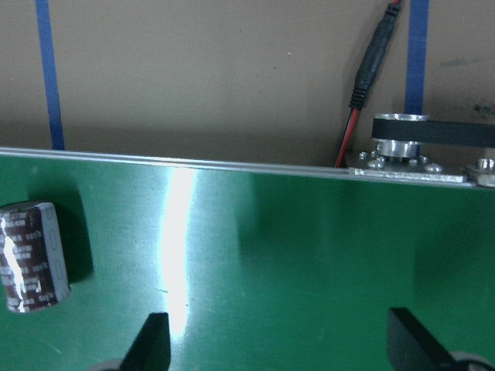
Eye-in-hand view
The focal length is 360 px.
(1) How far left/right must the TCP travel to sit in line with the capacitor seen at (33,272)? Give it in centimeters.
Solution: Looks like 12.2 centimeters to the left.
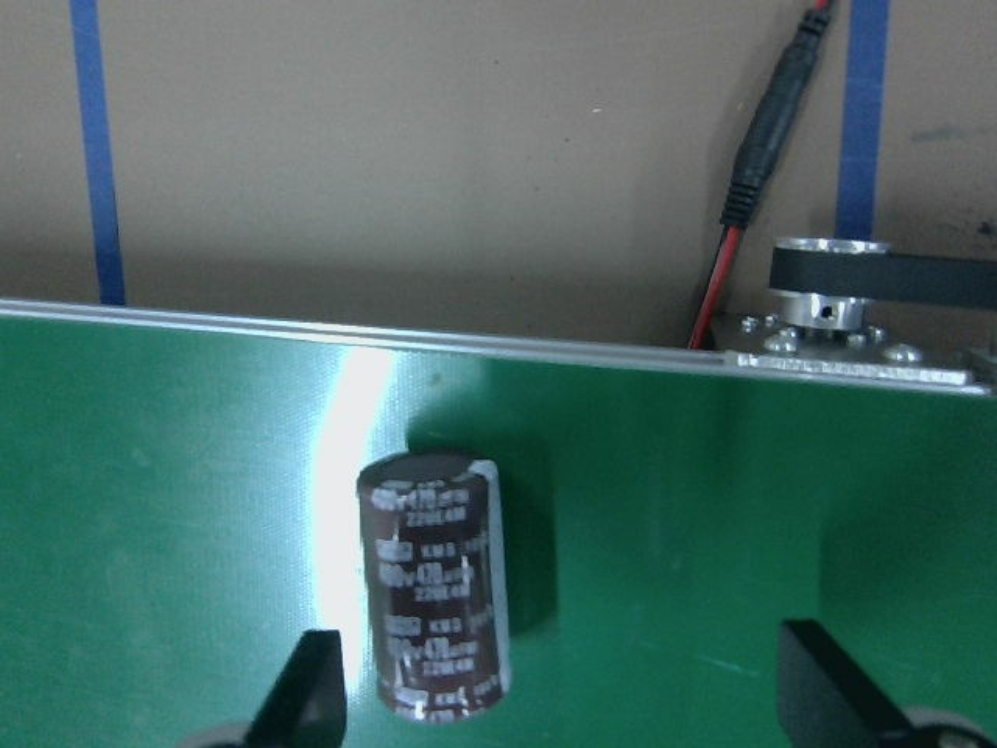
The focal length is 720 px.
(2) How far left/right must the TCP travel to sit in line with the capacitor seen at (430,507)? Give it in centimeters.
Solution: Looks like 2.7 centimeters to the left.
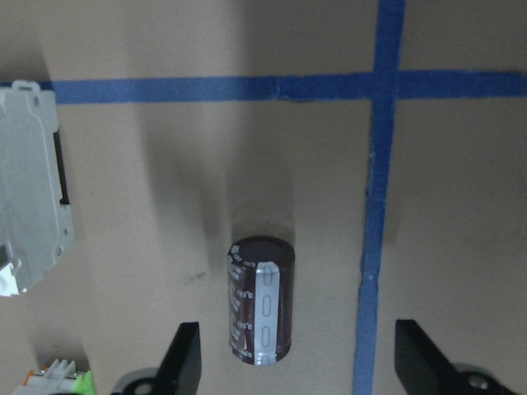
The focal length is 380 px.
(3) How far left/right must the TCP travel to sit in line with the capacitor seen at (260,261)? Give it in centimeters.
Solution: Looks like 1.5 centimeters to the left.
